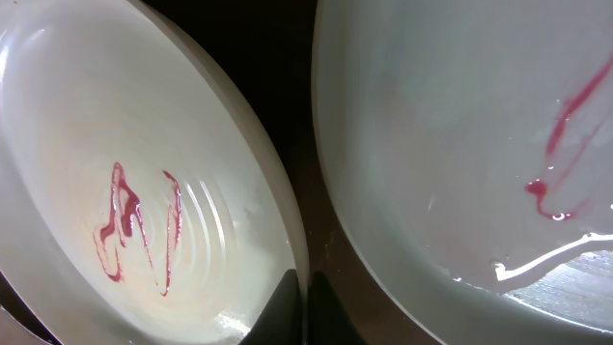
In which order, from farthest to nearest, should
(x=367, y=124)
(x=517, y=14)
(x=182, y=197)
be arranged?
(x=182, y=197) → (x=367, y=124) → (x=517, y=14)

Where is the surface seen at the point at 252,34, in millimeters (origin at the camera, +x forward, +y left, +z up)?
(95, 16, 42)

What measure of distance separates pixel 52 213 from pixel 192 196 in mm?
94

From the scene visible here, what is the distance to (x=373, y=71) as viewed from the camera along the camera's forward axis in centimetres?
8.9

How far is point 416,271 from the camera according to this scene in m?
0.106

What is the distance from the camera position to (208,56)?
0.102 metres

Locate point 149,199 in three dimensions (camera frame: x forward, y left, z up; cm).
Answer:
(13.0, 6.6, -1.1)

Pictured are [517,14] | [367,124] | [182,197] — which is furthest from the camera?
[182,197]

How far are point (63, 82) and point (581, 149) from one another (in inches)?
6.86

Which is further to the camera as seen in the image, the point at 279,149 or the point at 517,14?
the point at 279,149

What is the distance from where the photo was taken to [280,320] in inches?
2.52

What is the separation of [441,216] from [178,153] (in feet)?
0.311

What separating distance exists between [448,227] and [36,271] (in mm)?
203

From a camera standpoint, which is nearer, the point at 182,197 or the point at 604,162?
the point at 604,162

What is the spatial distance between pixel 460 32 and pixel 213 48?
72 millimetres

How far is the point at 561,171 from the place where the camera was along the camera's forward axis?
85 mm

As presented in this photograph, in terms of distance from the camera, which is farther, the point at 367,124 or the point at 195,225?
the point at 195,225

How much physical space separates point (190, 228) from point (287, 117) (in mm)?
62

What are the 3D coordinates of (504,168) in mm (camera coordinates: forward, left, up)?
(89, -56, 1)

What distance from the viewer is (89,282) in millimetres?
169

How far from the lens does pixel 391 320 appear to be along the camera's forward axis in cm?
12.8

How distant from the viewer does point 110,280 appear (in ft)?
0.531

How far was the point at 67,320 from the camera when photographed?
16.6 centimetres
